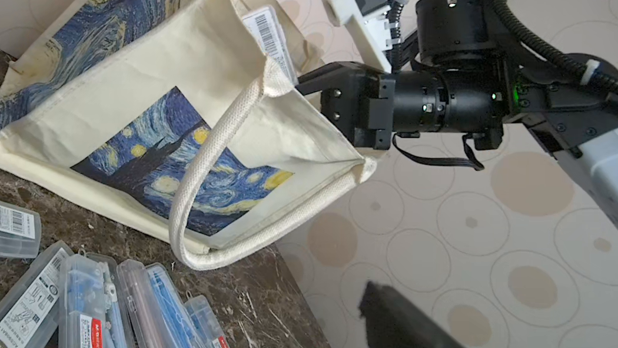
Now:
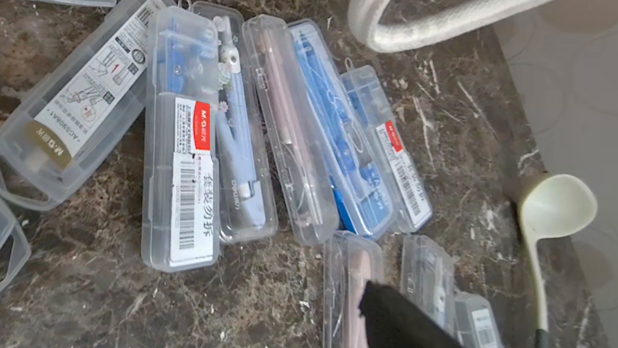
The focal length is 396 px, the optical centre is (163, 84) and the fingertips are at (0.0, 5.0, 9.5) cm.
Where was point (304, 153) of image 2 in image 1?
out of view
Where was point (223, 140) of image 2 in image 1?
out of view
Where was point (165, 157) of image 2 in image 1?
out of view
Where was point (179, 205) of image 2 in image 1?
out of view
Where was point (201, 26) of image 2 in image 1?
[92, 267]
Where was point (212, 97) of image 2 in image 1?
[101, 316]
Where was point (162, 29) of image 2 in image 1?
[69, 270]
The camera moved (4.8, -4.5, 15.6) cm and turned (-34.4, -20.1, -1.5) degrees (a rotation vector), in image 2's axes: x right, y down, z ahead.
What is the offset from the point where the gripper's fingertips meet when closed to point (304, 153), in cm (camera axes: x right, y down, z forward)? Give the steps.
Match in image 1: out of view, so can't triangulate
Depth by eye ≈ 25.6 cm
Right of the camera ≈ 9.2 cm
Down from the camera ≈ 4.2 cm
From the fingertips = (right, down, depth) − fingertips = (9.2, 4.2, 25.6) − (0.0, 5.0, 9.5) = (9.2, -0.8, 16.1) cm
If I closed now, would that point be between the fingertips? no
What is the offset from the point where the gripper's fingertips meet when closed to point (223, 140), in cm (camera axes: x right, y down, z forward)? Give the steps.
Match in image 1: out of view, so can't triangulate
Depth by eye ≈ 23.5 cm
Right of the camera ≈ 3.6 cm
Down from the camera ≈ 3.1 cm
From the fingertips = (right, down, depth) − fingertips = (3.6, 3.1, 23.5) − (0.0, 5.0, 9.5) = (3.6, -1.9, 14.0) cm
If I closed now, would that point be between the fingertips? no
